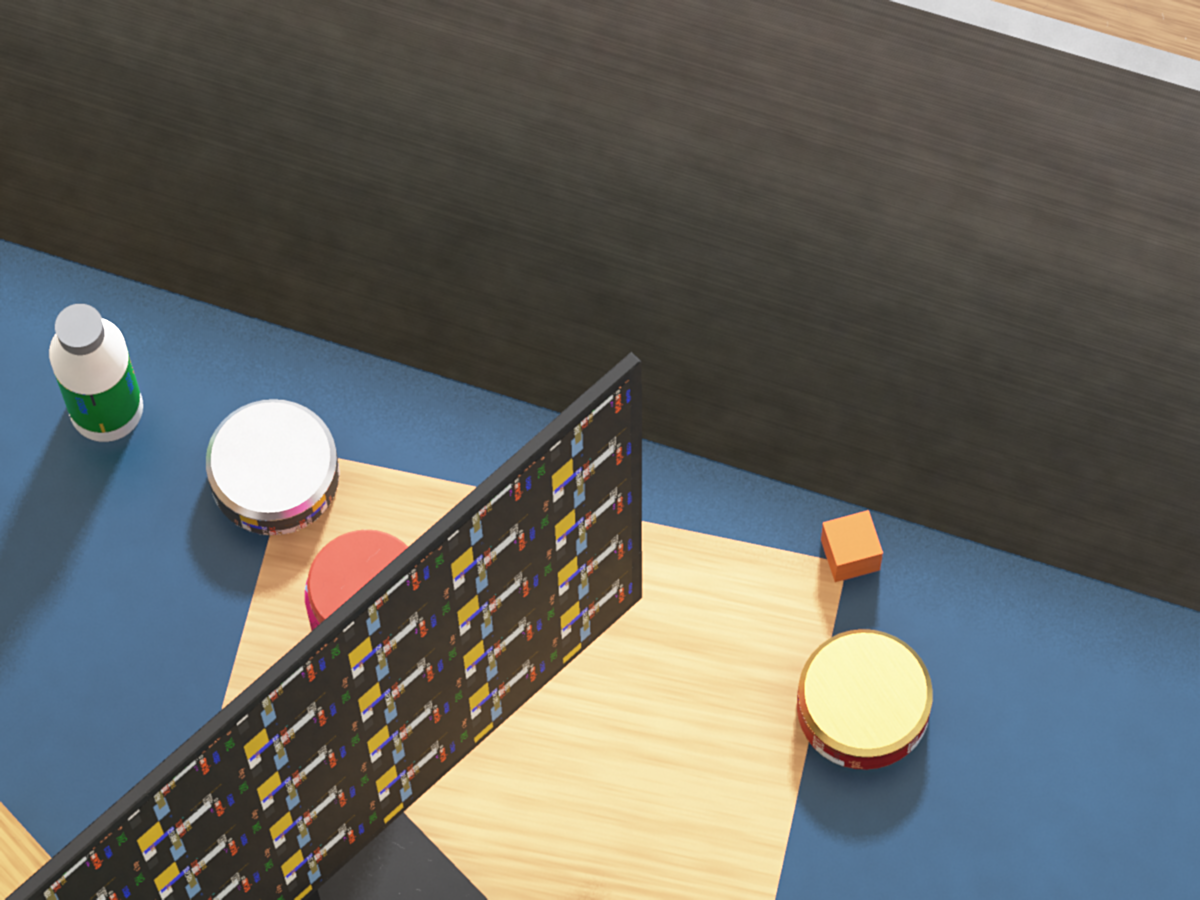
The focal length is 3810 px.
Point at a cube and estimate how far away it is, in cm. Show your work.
Pixel: (851, 546)
Endpoints: (843, 517), (860, 575)
Span in the image = √((860 − 843)² + (575 − 517)²) = 60 px
Actual span ≈ 3.9 cm
Depth = focal length × actual span / span in the image = 3810 × 3.9 / 60 = 247.7 cm
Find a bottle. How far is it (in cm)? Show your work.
Pixel: (95, 374)
Endpoints: (58, 384), (129, 360)
Span in the image = √((129 − 58)² + (384 − 360)²) = 75 px
Actual span ≈ 4.8 cm
Depth = focal length × actual span / span in the image = 3810 × 4.8 / 75 = 243.8 cm
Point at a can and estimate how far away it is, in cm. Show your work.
Pixel: (864, 699)
Endpoints: (856, 768), (872, 630)
Span in the image = √((872 − 856)² + (768 − 630)²) = 139 px
Actual span ≈ 8.8 cm
Depth = focal length × actual span / span in the image = 3810 × 8.8 / 139 = 241.2 cm
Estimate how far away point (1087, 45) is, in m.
2.376
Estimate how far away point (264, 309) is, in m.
3.207
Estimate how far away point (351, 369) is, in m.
2.534
